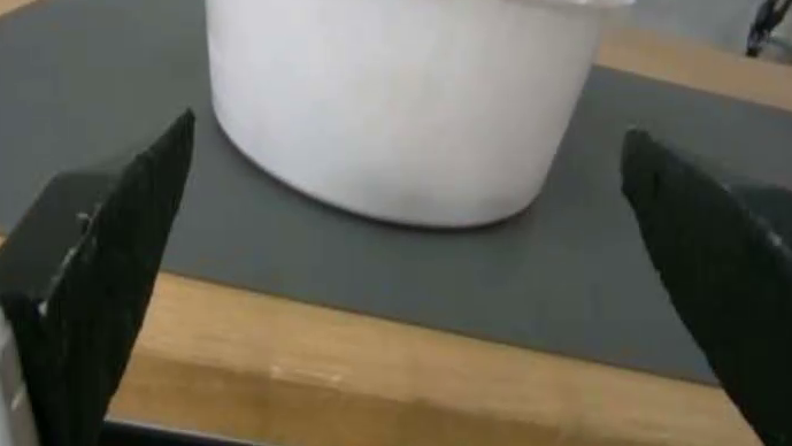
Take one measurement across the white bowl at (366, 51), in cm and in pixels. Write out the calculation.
Physical span ≈ 17.4 cm
Edges: (206, 6), (572, 109)
Span in pixels = √((572 - 206)² + (109 - 6)²) = 380 px
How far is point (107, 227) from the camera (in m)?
0.091
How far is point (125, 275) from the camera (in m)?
0.097
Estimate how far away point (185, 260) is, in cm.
21.9
